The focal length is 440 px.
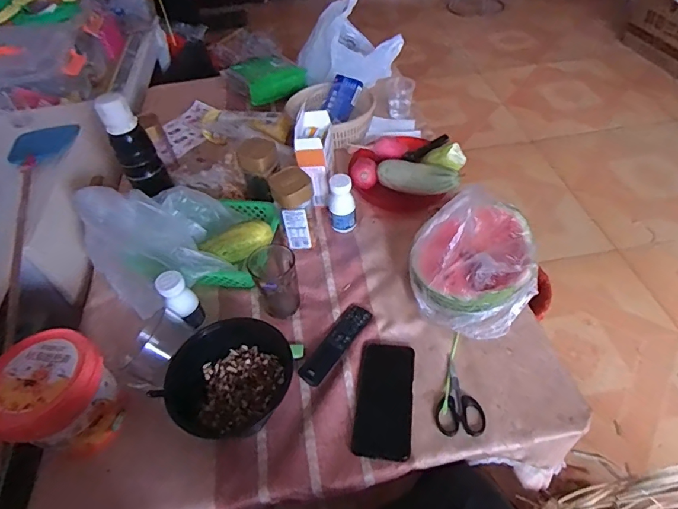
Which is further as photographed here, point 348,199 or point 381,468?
point 348,199

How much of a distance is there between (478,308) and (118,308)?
563 millimetres

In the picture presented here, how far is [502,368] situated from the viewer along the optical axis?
24.86 inches

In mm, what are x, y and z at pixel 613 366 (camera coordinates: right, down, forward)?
(684, 279, 1078)

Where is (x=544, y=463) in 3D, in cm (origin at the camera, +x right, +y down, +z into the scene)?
(28.9, 29.4, 61.1)

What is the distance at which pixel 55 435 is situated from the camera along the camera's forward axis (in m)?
0.536

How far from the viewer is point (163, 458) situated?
593 millimetres

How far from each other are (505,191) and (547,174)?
7.93 inches

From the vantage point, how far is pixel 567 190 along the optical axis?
149.2 cm

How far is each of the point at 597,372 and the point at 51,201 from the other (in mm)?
1267

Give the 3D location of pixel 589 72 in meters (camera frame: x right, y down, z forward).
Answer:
(1.183, -0.858, 2.041)

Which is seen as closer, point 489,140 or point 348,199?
point 348,199

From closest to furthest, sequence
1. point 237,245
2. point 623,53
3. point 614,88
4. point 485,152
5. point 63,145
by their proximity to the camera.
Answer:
point 237,245, point 63,145, point 485,152, point 614,88, point 623,53

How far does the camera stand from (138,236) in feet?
2.423

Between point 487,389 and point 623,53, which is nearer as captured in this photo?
point 487,389

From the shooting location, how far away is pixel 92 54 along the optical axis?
127.1 cm

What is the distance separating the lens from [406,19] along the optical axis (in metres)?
2.549

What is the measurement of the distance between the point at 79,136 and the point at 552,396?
1.007 metres

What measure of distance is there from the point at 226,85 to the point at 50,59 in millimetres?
426

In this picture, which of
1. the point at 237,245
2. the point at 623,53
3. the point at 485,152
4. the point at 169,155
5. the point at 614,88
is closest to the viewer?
the point at 237,245

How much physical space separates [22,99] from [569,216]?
154.2cm

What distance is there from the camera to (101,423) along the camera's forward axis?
0.577 metres

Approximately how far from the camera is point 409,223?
0.804m
